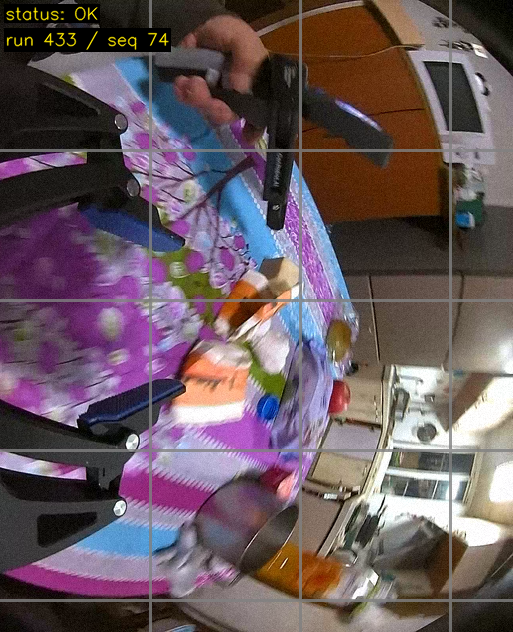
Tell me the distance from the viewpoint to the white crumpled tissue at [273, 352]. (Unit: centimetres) 28.8
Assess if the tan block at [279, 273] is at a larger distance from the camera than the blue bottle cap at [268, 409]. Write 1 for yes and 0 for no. 0
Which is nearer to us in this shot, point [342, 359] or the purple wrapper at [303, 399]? purple wrapper at [303, 399]
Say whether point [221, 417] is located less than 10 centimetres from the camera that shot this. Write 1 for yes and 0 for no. 0
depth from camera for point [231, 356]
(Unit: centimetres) 24.1
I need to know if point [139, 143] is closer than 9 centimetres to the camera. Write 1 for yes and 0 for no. 0
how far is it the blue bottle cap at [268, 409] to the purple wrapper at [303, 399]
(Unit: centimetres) 5.5
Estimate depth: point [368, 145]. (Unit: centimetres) 13.4
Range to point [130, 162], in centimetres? 17.0
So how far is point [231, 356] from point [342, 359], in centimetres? 35.9
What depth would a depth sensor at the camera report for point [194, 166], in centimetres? 22.6
